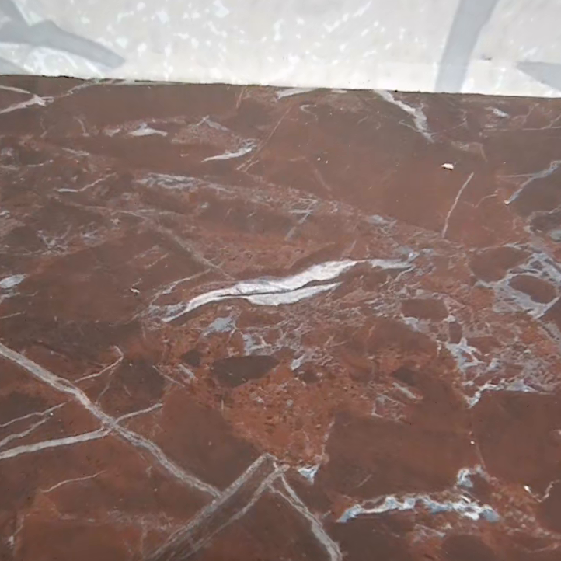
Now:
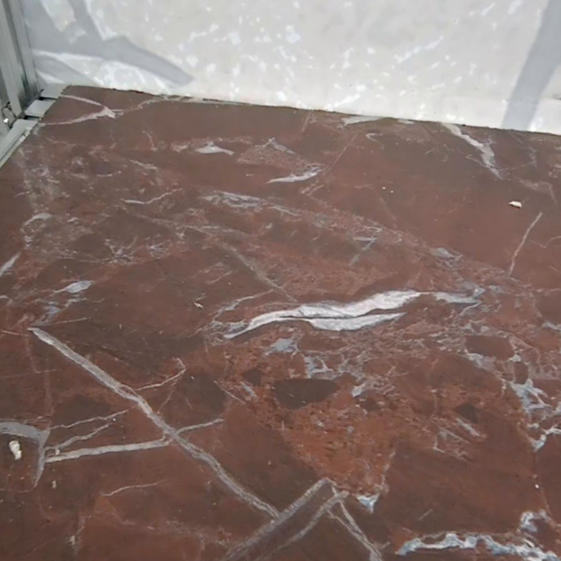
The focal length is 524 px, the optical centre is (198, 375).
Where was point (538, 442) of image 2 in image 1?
[472, 399]
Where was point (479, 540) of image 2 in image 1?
[418, 500]
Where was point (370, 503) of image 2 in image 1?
[310, 474]
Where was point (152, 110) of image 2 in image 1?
[84, 95]
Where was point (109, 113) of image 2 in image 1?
[38, 101]
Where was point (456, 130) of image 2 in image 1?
[388, 96]
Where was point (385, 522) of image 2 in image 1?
[325, 492]
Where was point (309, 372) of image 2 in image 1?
[248, 349]
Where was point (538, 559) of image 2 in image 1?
[474, 513]
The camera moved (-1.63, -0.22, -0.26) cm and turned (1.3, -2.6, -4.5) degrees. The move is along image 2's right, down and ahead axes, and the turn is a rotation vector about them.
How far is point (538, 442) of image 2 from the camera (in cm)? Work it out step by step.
Match in image 1: (472, 399)
Lens distortion: small
Corrected for the turn = (472, 399) rotated by (-1.3, 2.6, 4.5) degrees = (500, 435)
Disparity in x = 500 - 538 = -38 px
Pixels from centre = 500 - 198 = 302 px
Depth = (focal length × move right - pixels from centre × move ahead) / disparity = (524 × (-1.63) - 302 × (-0.26)) / (-38) = (-854.12 - (-78.52)) / (-38) = -775.6 / (-38) = 20.4 cm
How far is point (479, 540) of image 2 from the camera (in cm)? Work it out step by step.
Match in image 1: (418, 500)
Lens distortion: small, but non-square pixels can throw off triangulation
Depth by eye ≈ 18.4 cm
